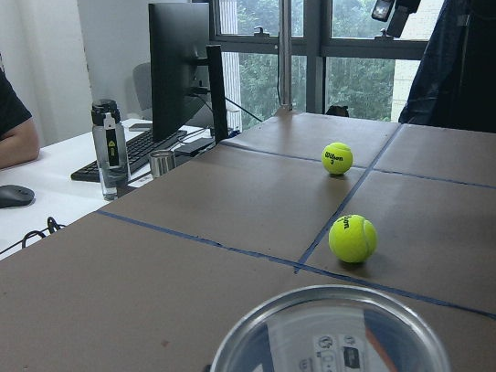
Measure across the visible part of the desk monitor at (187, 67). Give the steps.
Real size ~ 31.5 cm
Opposite edges: (185, 3), (189, 120)
Size in pixels = sqrt((189 - 185)**2 + (120 - 3)**2) = 117 px
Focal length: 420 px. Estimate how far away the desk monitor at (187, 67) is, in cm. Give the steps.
Distance = focal length * real size / size in pixels = 420 * 31.5 / 117 = 113.1 cm
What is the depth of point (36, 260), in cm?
61.8
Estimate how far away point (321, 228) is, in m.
0.708
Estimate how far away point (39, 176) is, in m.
1.165
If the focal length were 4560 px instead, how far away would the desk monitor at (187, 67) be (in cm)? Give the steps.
Distance = focal length * real size / size in pixels = 4560 * 31.5 / 117 = 1227.7 cm
